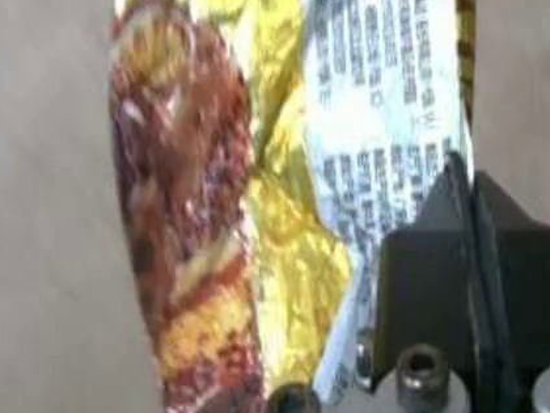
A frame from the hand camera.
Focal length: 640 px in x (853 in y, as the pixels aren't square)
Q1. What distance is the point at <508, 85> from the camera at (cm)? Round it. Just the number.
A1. 35

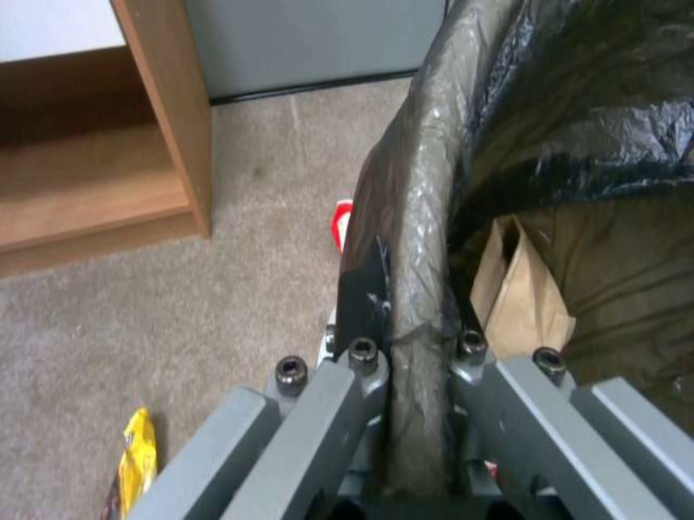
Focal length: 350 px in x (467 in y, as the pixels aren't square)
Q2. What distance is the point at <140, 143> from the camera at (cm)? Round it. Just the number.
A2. 66

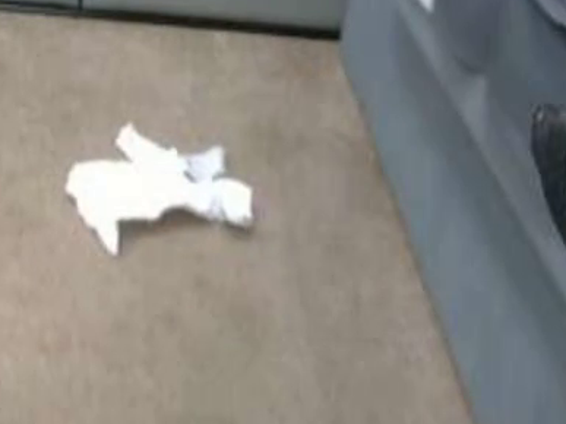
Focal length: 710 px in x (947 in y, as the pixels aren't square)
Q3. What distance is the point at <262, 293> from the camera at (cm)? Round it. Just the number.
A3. 73

